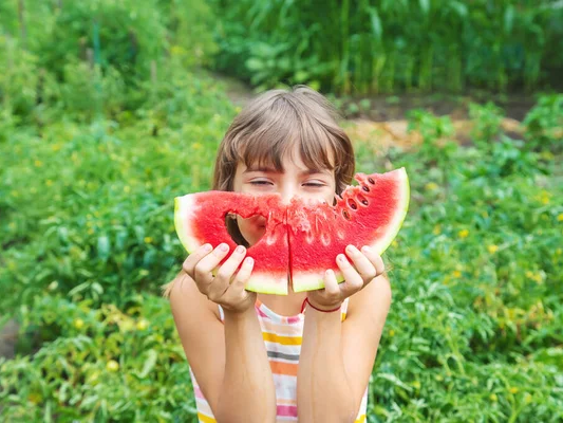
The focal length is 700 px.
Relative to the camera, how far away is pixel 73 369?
10.4 ft

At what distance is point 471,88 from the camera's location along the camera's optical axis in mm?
8065

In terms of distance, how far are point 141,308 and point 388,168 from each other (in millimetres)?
2250

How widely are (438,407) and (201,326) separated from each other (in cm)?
125

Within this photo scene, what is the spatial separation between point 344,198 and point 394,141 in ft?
14.3

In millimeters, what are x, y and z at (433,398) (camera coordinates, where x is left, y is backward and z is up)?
(-622, -2855, -762)

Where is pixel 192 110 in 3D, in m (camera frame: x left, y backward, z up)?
(0.77, -6.05, 0.87)

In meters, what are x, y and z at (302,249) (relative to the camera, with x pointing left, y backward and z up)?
(-0.06, -1.87, -0.10)

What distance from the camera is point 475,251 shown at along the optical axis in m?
3.67

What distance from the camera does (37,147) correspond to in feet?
16.6

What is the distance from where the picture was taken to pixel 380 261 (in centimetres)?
176

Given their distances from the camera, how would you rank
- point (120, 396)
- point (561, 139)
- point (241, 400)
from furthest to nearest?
point (561, 139)
point (120, 396)
point (241, 400)

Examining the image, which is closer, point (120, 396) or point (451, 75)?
point (120, 396)

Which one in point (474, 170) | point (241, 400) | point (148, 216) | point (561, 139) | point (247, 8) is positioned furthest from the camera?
point (247, 8)

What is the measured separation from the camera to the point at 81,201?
13.3ft

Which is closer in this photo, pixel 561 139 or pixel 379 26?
pixel 561 139

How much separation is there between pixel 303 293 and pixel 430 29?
6.19 meters

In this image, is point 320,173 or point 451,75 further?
point 451,75

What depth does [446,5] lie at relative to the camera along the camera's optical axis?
24.6 feet

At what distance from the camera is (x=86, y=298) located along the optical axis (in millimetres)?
3676

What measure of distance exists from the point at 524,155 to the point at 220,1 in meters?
6.03

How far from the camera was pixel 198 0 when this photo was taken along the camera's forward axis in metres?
8.02

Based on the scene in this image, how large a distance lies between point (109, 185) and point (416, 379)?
2.21 m
